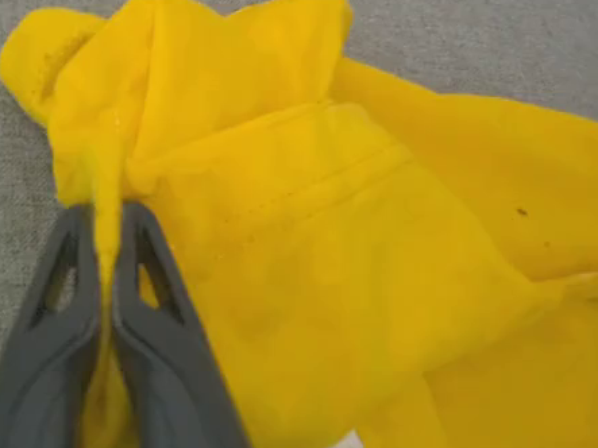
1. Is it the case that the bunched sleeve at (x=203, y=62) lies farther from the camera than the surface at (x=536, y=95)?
no
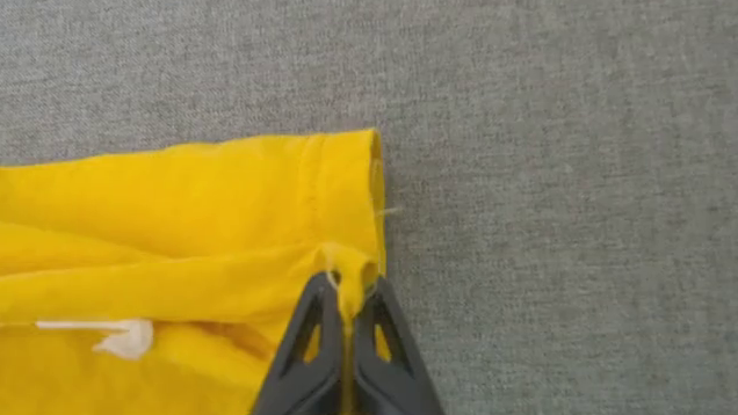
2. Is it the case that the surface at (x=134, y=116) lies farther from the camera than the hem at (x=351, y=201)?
yes
